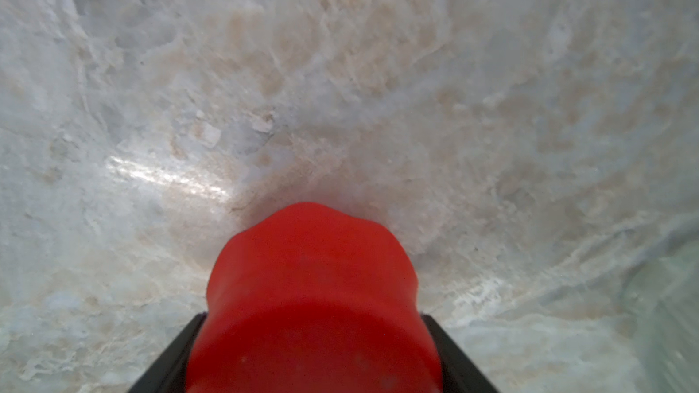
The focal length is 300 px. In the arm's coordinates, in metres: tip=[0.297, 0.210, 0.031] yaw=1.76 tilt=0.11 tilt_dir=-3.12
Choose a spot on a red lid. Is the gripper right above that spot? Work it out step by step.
Red lid: pixel (314, 347)
Spot straight below the gripper: (318, 284)
Gap right in the picture: about -0.002 m
Gap up in the picture: about 0.024 m, after correcting for the viewing angle (in raw pixels, the point is below the landing spot)
Picture right, in the arm's axes = (cos(yaw), sin(yaw)) = (cos(1.76), sin(1.76)) = (-0.188, 0.982)
Picture up, in the arm's axes = (-sin(yaw), cos(yaw)) = (-0.982, -0.188)
Move = gap right * picture right + gap up * picture up = -0.002 * (-0.188, 0.982) + 0.024 * (-0.982, -0.188) = (-0.023, -0.006) m
Goal = tip + move = (0.297, 0.210) + (-0.023, -0.006) = (0.274, 0.204) m
Distance to move = sqrt((-0.023)^2 + (-0.006)^2) = 0.024 m
Lined up (within 0.02 m)? 0.024 >= 0.02, so no
